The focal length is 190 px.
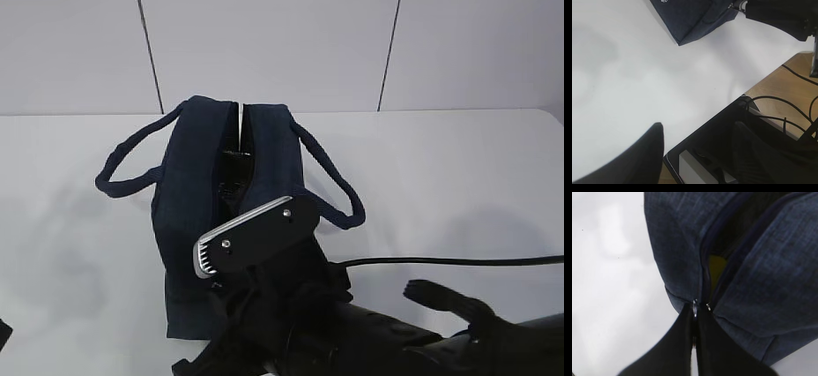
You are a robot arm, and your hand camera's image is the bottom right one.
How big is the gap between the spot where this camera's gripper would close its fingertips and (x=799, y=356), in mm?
156

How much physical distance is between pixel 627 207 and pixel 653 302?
232mm

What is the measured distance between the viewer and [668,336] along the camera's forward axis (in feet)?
0.264

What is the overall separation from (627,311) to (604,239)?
0.158m

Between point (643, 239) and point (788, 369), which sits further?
point (643, 239)

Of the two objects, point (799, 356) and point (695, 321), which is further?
point (799, 356)

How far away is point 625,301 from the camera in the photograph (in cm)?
26.9

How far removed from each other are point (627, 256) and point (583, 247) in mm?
91

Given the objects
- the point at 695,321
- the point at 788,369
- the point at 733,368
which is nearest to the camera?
the point at 733,368

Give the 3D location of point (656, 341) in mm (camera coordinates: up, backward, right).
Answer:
(-80, -233, -48)

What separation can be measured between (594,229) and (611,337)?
0.724 feet

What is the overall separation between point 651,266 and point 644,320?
3.52 inches

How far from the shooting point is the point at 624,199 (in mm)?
402

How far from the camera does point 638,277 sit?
0.944ft

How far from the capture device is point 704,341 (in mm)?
77

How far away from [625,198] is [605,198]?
0.047m

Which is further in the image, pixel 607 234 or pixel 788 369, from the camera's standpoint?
pixel 607 234

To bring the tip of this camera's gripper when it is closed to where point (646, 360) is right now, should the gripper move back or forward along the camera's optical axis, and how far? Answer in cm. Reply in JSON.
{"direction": "back", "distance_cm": 5.7}

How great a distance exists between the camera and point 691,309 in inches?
4.17

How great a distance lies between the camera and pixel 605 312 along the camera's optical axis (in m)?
0.264

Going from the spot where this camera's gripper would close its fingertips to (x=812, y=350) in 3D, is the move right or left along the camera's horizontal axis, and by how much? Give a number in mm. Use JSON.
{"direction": "right", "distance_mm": 130}

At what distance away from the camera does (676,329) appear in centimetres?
8.6

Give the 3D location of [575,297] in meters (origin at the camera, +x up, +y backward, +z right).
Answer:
(-0.031, -0.284, -0.180)

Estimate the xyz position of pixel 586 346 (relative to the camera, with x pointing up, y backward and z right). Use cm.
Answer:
(-8.9, -24.2, -13.9)

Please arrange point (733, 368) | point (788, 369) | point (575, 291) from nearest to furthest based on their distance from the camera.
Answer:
point (733, 368) → point (788, 369) → point (575, 291)

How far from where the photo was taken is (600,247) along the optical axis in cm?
33.2

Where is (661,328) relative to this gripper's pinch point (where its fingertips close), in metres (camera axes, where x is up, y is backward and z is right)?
(-0.040, -0.121, -0.043)
